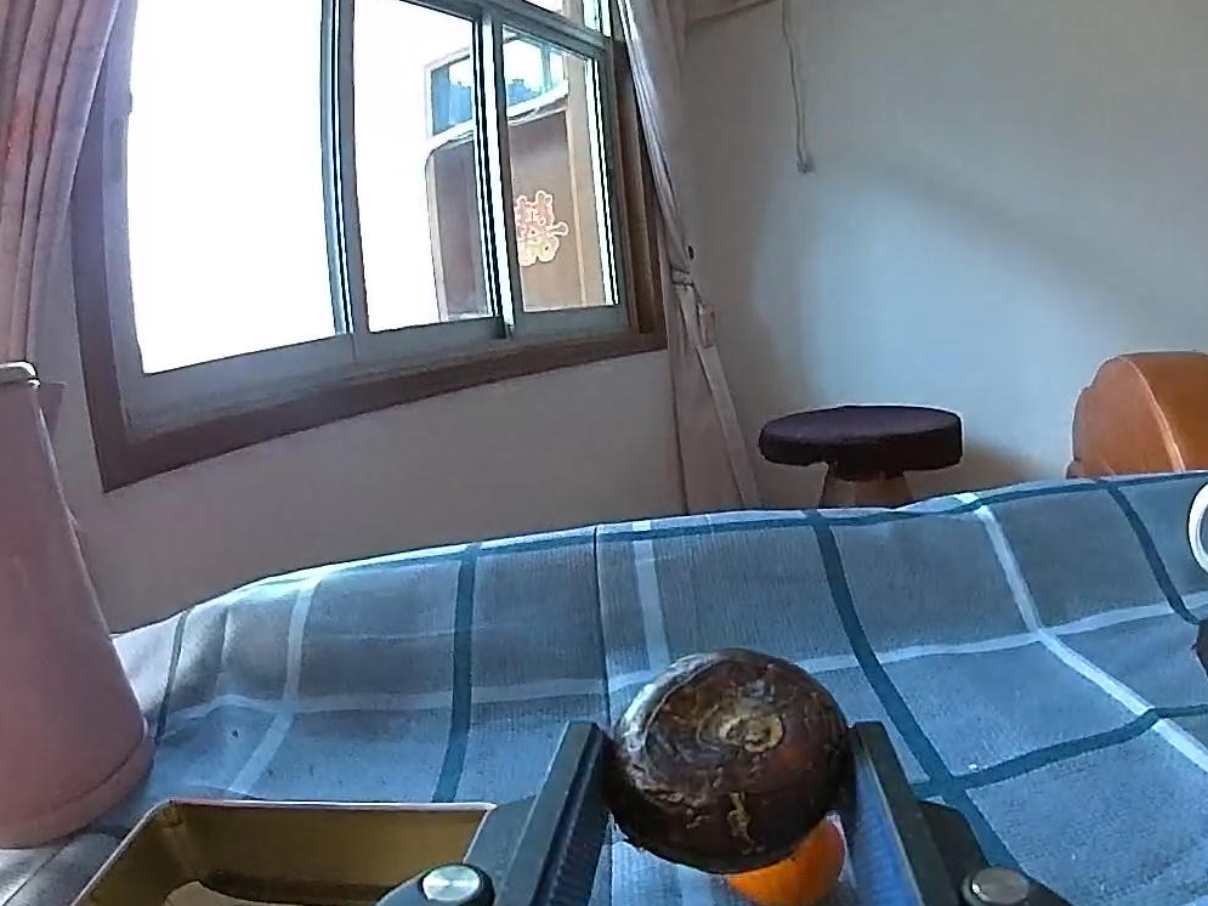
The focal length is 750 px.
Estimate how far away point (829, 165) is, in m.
2.33
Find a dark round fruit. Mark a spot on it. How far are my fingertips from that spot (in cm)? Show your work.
Where the fingertips would meet: pixel (715, 744), depth: about 13.1 cm
Dark round fruit: pixel (733, 756), depth: about 10.7 cm
Ahead = object depth - fingertip depth = 10.7 - 13.1 = -2.4 cm
Right of the fingertips: about 0.3 cm
Down from the fingertips: about -0.4 cm
Total distance = sqrt(ahead^2 + right^2 + down^2) = sqrt((-2.4)^2 + 0.3^2 + (-0.4)^2) = 2.5 cm
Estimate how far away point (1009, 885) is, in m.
0.08
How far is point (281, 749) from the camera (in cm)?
31.9
